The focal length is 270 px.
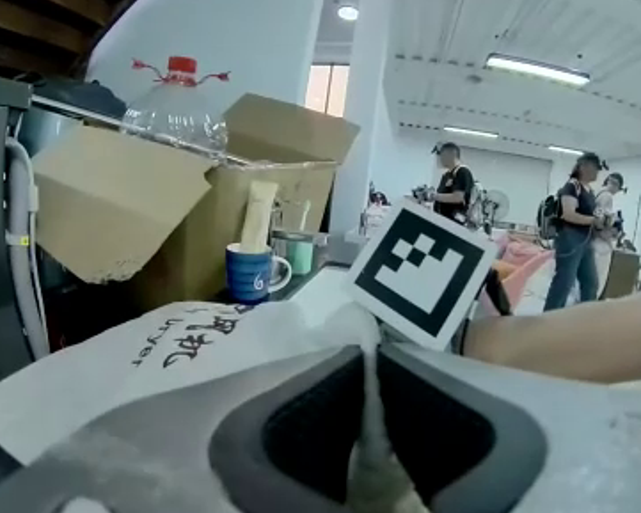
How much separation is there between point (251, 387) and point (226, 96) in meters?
1.363

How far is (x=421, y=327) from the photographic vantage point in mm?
124

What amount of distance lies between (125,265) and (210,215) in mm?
189

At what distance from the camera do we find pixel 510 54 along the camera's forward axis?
1.909 m

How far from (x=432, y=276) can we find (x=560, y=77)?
3.212 m

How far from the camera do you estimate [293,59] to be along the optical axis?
984 mm

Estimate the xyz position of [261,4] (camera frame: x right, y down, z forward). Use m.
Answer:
(-0.333, -1.189, 0.951)

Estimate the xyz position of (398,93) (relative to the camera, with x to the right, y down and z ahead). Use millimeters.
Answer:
(1163, -2508, 3499)

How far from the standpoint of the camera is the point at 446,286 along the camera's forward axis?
0.402 feet

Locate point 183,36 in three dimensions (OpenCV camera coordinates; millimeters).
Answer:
(-795, -1144, 1102)

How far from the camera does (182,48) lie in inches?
44.12

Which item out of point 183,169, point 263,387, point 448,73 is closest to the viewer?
point 263,387

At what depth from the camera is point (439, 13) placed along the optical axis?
1.676 meters

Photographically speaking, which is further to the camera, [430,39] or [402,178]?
[402,178]

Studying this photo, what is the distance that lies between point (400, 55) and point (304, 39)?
8.283 feet

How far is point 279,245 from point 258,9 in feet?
4.071

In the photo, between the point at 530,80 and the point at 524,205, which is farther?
the point at 524,205

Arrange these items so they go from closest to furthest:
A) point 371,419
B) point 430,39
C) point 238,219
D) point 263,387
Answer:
point 263,387 → point 371,419 → point 238,219 → point 430,39

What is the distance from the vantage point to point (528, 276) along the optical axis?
1260 millimetres

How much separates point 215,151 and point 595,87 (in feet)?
13.276

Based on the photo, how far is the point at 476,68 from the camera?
2385mm

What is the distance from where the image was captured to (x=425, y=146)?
4.008 m

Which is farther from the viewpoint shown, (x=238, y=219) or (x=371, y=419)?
(x=238, y=219)
